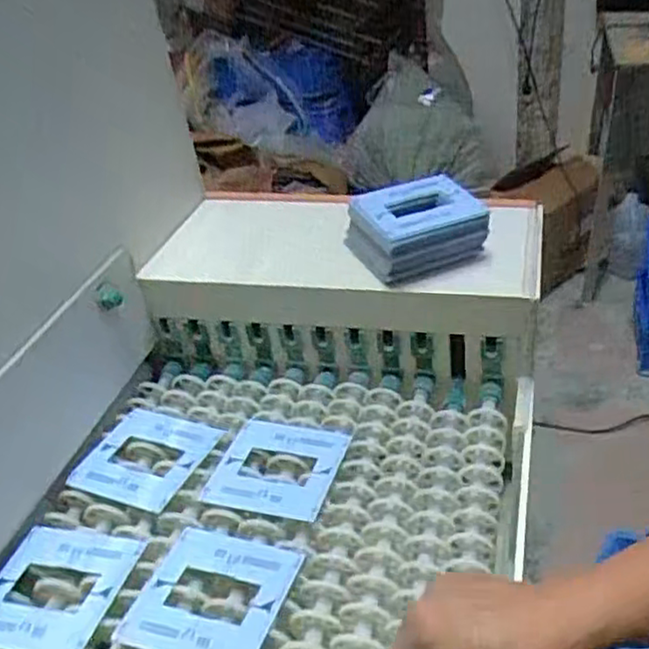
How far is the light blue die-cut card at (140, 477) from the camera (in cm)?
65.2
